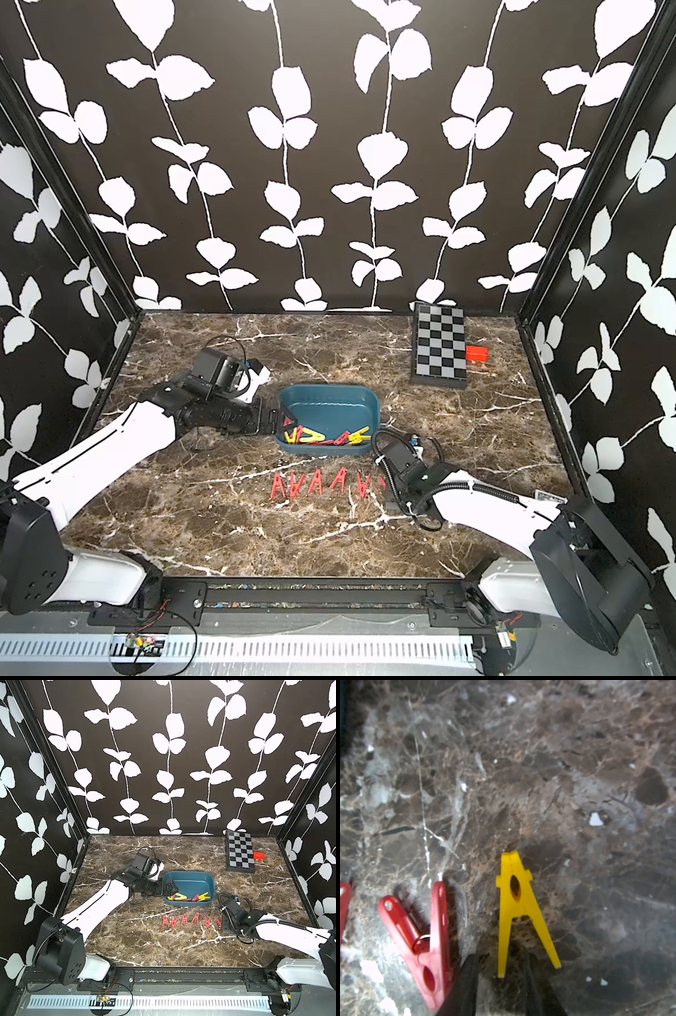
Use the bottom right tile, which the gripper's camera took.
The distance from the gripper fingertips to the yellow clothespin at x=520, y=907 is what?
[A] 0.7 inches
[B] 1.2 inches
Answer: [B]
